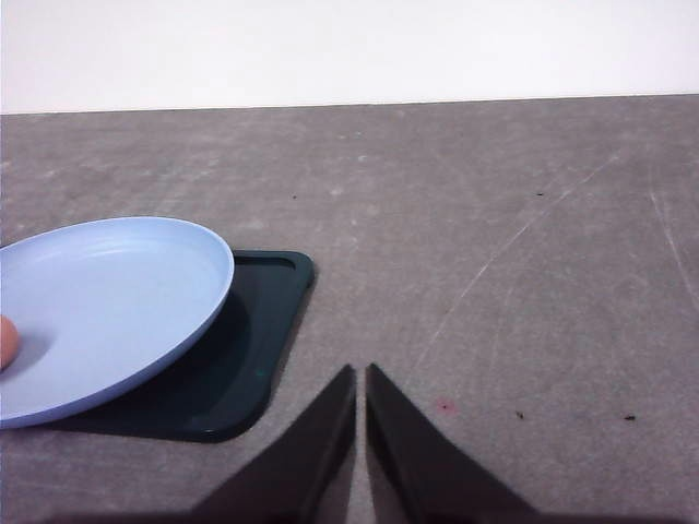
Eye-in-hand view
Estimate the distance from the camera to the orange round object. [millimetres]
276 mm

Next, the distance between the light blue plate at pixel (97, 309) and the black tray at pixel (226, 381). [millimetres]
118 mm

